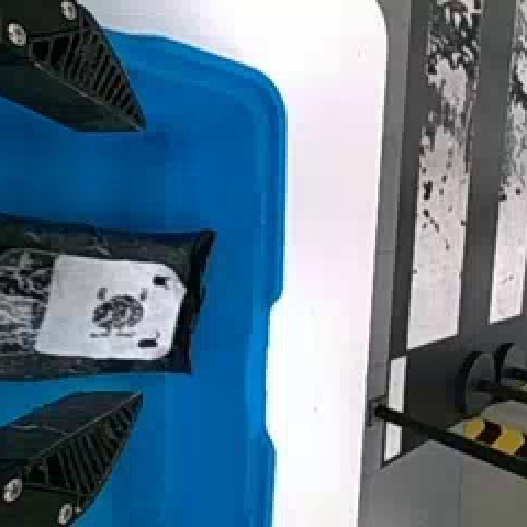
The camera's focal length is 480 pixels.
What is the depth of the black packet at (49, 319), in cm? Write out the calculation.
Physical size ~ 7.4 cm
Edge pixels: (41, 379), (64, 225)
Size in pixels = sqrt((64 - 41)**2 + (379 - 225)**2) = 156 px
Distance from the camera = focal length * physical size / size in pixels = 480 * 7.4 / 156 = 22.8 cm
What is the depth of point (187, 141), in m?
0.269
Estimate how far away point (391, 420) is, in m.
1.693
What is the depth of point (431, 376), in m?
2.041
